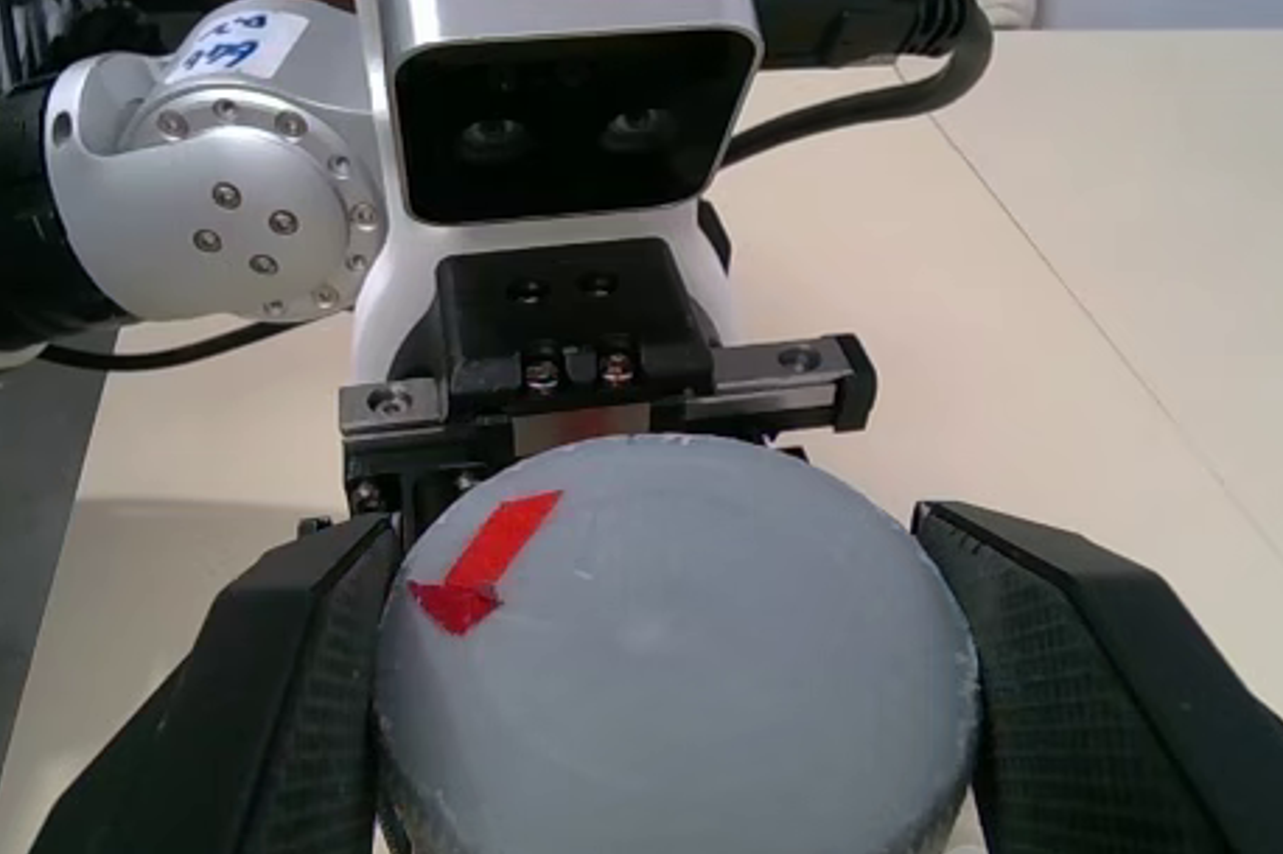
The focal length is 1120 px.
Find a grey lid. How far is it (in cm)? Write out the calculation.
Position in the image: (687, 765)
Opposite edges: (379, 709), (976, 709)
Apparent size = 976 − 379 = 597 px
Physical size ≈ 4.5 cm
Depth = focal length × physical size ÷ apparent size = 1120 × 4.5 ÷ 597 = 8.4 cm
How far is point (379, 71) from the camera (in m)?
0.123
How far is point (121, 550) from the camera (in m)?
0.338
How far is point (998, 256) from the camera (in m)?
0.493
